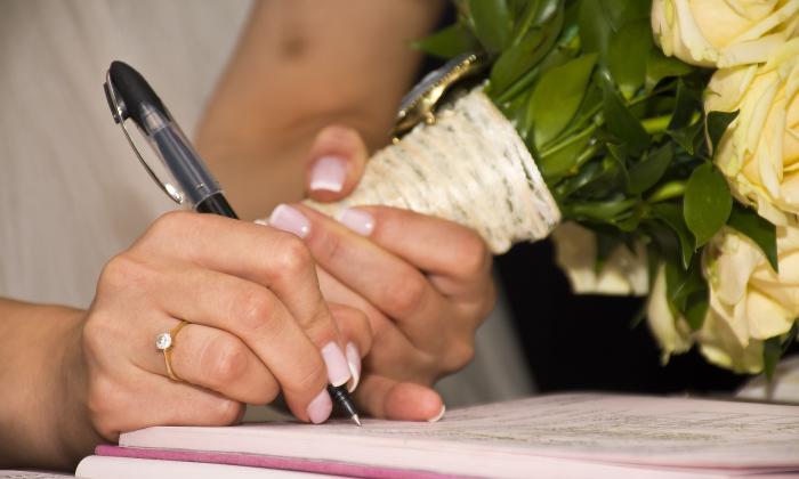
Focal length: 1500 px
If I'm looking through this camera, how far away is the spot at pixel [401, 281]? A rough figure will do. 516 mm.
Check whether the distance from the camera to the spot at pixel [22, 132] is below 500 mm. No.
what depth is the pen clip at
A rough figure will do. 481 mm.
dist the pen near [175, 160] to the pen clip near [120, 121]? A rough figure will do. 22 mm.
